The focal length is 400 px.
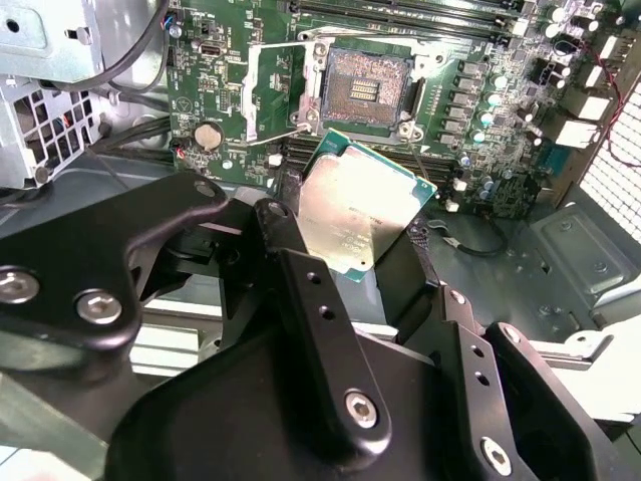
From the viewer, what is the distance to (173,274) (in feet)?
0.337

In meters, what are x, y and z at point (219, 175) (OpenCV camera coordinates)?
(-0.085, -0.055, 0.332)

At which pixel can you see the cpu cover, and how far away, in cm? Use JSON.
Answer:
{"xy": [268, 98], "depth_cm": 29.2}

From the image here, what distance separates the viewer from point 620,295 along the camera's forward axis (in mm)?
219

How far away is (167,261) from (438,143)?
0.849 ft

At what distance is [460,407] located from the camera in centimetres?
7.6

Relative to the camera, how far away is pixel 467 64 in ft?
0.884

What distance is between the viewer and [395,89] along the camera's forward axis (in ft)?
0.930

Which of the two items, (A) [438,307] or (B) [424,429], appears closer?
(B) [424,429]

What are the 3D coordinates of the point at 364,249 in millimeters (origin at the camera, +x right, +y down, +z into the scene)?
(17, 3, 155)

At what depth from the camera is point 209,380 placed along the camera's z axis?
0.064 metres

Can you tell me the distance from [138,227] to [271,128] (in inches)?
9.41

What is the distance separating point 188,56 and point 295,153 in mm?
102

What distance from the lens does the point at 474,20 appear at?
25.7 centimetres

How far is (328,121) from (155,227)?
0.773ft

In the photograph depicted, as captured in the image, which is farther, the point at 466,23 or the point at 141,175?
the point at 141,175

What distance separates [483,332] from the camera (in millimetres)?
116

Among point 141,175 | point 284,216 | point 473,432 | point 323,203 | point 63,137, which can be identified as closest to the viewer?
point 473,432
